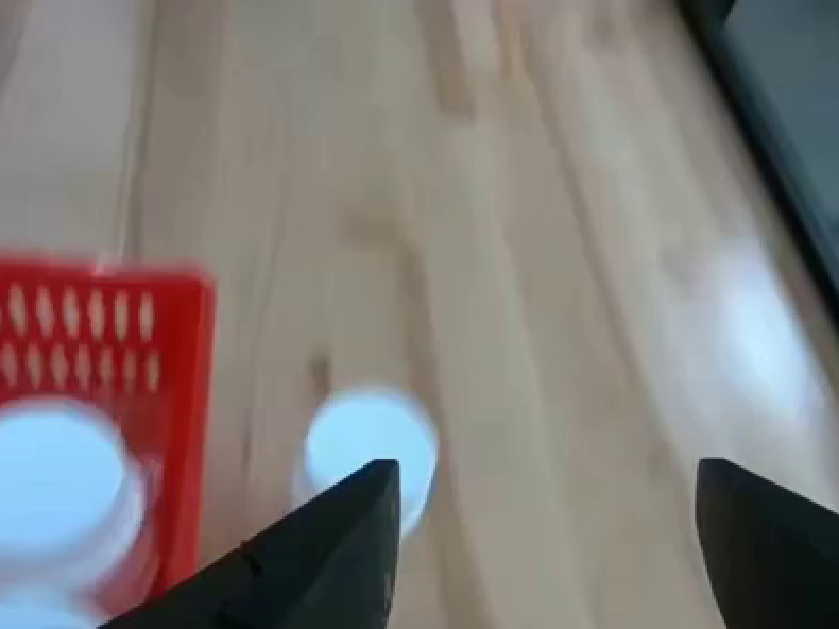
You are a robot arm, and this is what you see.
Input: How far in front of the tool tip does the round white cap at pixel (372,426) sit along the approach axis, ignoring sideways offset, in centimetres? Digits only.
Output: 7.8
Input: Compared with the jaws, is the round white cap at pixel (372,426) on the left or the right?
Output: left
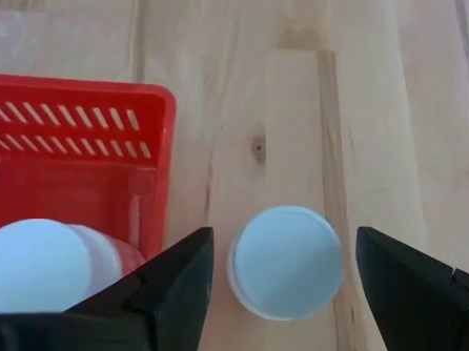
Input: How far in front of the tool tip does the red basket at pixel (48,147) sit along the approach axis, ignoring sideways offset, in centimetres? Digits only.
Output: 7.2
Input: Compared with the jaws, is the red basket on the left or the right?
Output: left
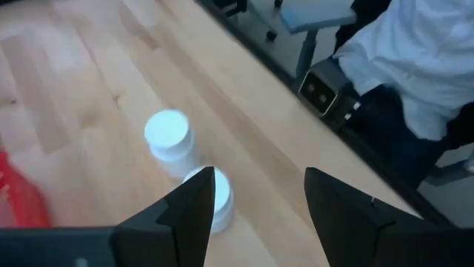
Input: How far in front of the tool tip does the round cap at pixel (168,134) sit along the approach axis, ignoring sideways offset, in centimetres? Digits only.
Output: 7.8
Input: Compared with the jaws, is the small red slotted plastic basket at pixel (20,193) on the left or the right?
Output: left
